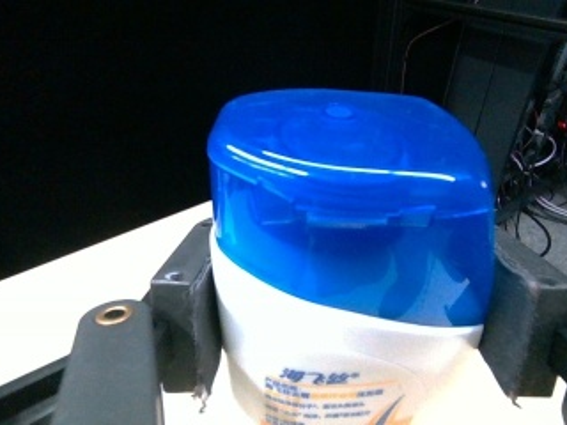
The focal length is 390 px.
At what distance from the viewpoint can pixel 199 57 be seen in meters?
0.861

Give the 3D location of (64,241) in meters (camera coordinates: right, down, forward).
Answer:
(-0.475, 0.064, 0.866)

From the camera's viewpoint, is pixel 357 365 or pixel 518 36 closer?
pixel 357 365

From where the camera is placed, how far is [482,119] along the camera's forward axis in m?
1.143

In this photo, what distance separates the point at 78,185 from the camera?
2.722 ft

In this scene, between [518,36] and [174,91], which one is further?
[518,36]

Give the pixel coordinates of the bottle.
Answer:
[348, 266]

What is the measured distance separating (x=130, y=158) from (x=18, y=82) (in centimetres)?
24.3

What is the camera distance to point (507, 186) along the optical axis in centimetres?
133.8

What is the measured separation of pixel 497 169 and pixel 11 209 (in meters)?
1.276

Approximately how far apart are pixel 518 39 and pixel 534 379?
46.12 inches

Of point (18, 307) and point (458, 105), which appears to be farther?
point (458, 105)

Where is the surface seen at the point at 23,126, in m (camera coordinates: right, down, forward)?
(-0.469, -0.156, 0.722)

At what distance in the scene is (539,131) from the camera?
1.336 m

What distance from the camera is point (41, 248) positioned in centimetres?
84.2

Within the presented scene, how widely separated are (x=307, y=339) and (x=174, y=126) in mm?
901

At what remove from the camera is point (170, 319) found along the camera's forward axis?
7.2cm

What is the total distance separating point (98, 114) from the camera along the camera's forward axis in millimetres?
789
